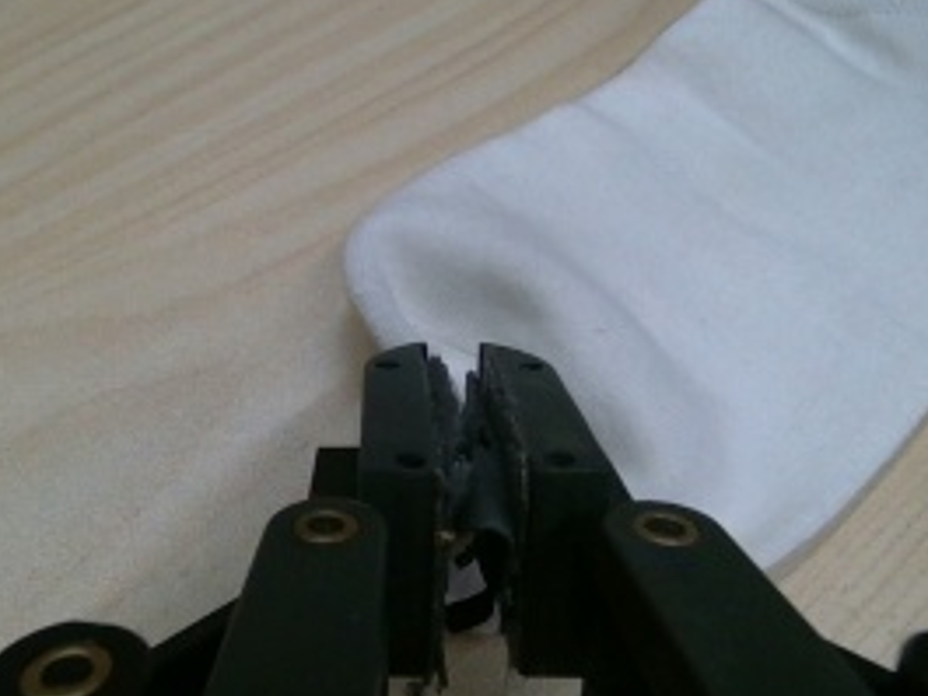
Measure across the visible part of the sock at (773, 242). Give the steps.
True size ≈ 8.8 cm
Opposite edges: (641, 57), (910, 433)
Size in the image = √((910 − 641)² + (433 − 57)²) = 462 px
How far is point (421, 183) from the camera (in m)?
0.124
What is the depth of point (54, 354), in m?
0.118
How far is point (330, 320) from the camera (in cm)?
12.4
